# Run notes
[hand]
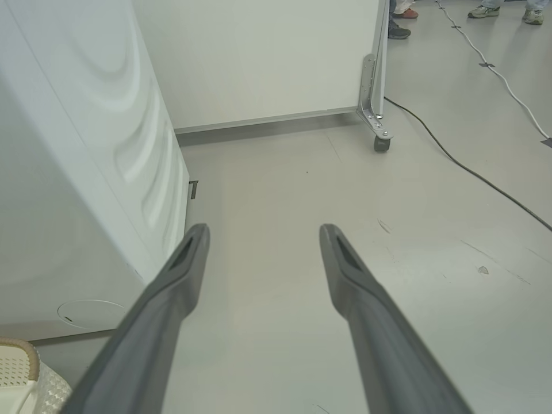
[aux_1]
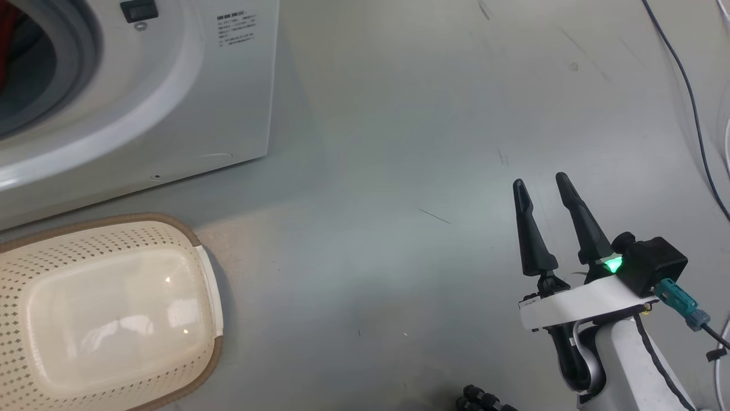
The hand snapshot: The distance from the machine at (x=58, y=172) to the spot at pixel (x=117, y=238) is 0.110 meters.
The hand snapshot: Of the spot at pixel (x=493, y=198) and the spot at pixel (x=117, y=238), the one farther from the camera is the spot at pixel (x=493, y=198).
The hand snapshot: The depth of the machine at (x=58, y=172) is 0.265 meters.
